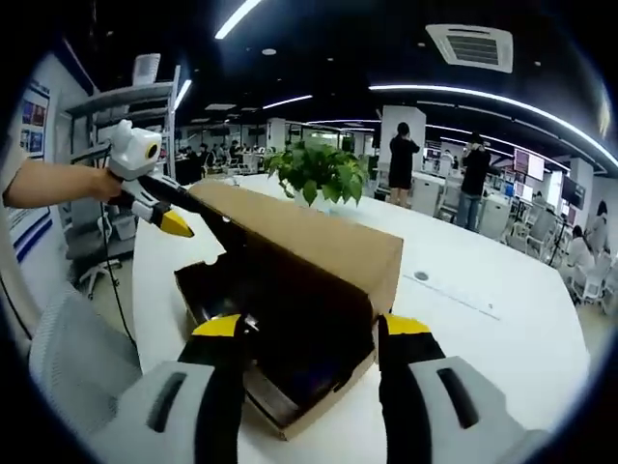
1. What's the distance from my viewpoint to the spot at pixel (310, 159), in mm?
625 mm.
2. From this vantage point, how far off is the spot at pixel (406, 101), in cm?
It's 417.1 cm away.
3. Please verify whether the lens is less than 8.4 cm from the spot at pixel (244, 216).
no
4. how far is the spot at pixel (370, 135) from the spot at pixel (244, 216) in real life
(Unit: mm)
Best guess: 6271 mm.
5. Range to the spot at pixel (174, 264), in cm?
About 44.6 cm from the camera.
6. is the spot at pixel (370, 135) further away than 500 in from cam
no
